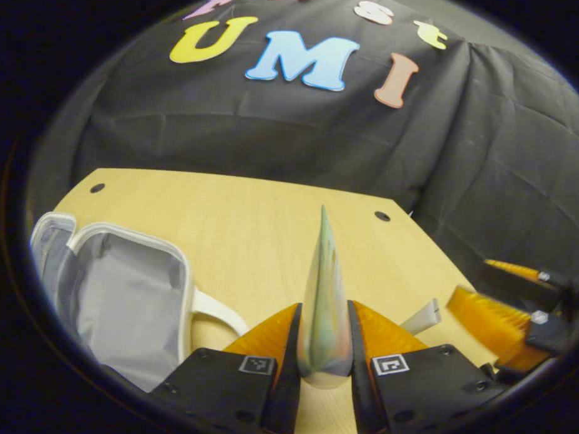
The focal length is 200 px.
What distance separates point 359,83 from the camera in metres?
0.619

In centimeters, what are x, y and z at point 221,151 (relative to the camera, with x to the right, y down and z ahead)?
(-31.3, -32.0, 79.8)

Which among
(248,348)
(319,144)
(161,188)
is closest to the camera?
(248,348)

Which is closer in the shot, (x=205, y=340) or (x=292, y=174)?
(x=205, y=340)

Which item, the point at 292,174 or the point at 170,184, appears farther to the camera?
the point at 292,174

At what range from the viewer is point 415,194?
2.851 feet

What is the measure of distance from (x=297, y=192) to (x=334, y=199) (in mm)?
134

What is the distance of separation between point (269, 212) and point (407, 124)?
80.7 centimetres

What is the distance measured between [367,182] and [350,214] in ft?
1.187

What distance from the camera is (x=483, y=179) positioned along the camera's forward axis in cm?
58.3

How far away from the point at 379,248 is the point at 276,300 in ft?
1.040

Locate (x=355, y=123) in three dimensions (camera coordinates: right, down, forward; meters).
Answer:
(0.268, -0.468, 0.735)

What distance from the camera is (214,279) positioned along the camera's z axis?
307 millimetres

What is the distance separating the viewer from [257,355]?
0.236 ft

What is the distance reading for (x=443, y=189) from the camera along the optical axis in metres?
0.708

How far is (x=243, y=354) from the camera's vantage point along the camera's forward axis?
2.82 inches

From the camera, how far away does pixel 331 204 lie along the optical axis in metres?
0.622

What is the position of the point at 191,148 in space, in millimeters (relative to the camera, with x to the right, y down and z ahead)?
(-461, -342, 772)

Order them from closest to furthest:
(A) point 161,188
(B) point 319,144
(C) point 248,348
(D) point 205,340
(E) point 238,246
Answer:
(C) point 248,348
(D) point 205,340
(E) point 238,246
(A) point 161,188
(B) point 319,144

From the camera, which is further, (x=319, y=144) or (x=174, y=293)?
(x=319, y=144)

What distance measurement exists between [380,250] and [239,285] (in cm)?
35.6

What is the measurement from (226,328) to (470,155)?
1096mm

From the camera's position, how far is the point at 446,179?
68.1cm
